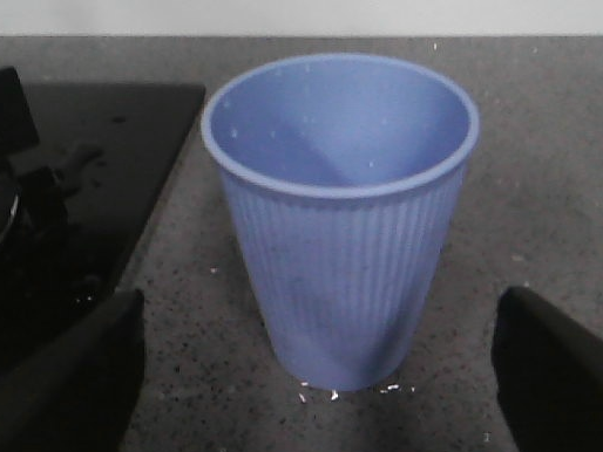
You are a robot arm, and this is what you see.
How far are the pincers' tips from the light blue plastic cup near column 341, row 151?
(1) 0.11 m
(2) 0.03 m
(3) 0.06 m

1

